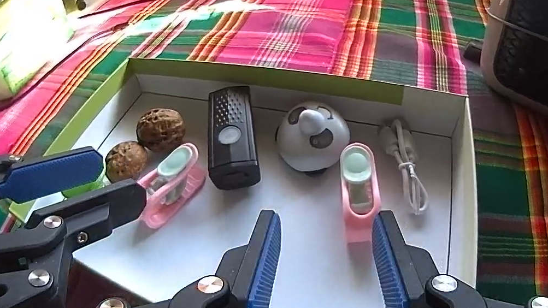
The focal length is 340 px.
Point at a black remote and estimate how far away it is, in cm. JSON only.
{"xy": [233, 162], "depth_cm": 16.8}
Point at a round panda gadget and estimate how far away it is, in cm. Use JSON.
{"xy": [312, 132], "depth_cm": 18.3}
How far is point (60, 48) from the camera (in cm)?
31.7
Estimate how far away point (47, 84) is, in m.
0.272
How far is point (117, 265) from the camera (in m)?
0.150
